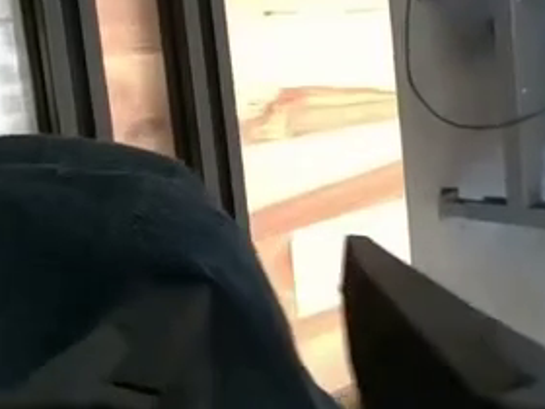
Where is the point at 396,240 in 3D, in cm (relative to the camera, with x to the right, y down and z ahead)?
(6.3, 1.8, 33.7)

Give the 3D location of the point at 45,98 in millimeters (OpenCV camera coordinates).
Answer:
(-79, -37, 210)

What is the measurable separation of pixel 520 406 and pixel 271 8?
242 millimetres

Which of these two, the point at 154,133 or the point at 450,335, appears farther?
the point at 154,133

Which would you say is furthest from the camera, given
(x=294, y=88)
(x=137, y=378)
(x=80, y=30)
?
(x=294, y=88)

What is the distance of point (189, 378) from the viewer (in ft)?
0.23

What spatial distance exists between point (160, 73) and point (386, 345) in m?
0.18

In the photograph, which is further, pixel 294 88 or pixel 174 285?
pixel 294 88

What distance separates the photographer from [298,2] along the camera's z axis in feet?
0.94

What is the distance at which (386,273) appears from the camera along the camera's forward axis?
90 millimetres

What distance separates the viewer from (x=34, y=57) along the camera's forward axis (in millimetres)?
205

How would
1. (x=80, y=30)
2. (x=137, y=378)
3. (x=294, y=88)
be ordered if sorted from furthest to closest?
1. (x=294, y=88)
2. (x=80, y=30)
3. (x=137, y=378)

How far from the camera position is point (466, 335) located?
0.238 feet

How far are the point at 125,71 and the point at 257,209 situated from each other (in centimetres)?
8.6

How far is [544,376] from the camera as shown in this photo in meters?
0.07

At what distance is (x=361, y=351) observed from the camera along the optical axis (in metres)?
0.10

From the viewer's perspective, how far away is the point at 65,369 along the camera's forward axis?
0.06m

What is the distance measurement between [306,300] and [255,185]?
62mm

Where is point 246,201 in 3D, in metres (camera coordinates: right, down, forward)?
(-0.012, -0.002, 0.267)

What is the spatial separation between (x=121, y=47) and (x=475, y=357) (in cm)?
19.4

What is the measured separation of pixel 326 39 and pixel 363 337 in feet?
0.74

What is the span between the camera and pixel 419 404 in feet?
0.25
